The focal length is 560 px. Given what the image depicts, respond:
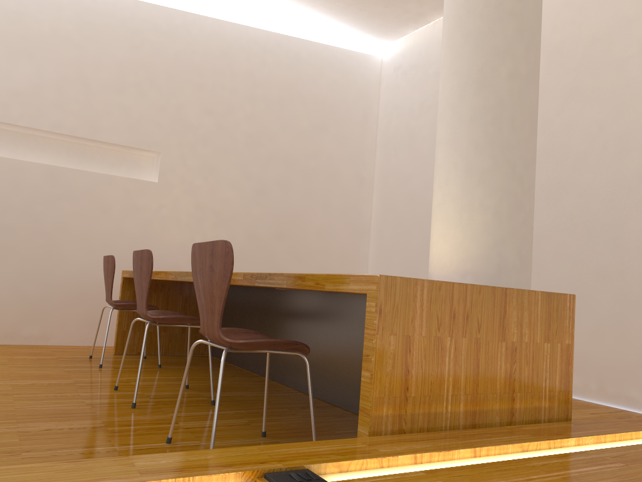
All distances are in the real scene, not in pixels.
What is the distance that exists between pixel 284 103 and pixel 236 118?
536 millimetres

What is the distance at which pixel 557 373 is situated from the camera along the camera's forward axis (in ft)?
5.49

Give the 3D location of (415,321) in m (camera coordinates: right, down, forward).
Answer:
(0.24, 0.20, 1.40)

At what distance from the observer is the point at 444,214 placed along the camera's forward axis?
7.64 feet

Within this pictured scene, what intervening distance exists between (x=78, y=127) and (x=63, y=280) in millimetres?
1211

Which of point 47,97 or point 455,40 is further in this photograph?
point 47,97

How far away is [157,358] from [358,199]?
2.69 meters

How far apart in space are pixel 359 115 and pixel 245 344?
449 cm

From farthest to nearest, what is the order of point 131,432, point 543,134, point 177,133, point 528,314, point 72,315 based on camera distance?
point 177,133, point 72,315, point 543,134, point 131,432, point 528,314

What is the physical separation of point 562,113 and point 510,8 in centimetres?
190

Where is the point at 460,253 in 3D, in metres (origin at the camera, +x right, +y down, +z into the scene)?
(0.56, 0.05, 2.24)

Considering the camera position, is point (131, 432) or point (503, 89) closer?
point (131, 432)

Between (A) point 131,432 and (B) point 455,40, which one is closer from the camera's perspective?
(A) point 131,432

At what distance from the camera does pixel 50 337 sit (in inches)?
168

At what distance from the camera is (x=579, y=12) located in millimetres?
3917

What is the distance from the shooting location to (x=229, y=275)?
1.65m

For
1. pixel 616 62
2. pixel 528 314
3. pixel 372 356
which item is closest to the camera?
pixel 372 356

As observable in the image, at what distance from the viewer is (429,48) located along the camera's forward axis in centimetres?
532

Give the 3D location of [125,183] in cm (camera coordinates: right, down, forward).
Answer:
(-162, -47, 459)

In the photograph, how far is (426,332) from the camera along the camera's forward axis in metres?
1.42

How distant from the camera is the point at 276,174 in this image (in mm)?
5294

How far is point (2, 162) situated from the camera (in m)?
4.15

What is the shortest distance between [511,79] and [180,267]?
333 centimetres
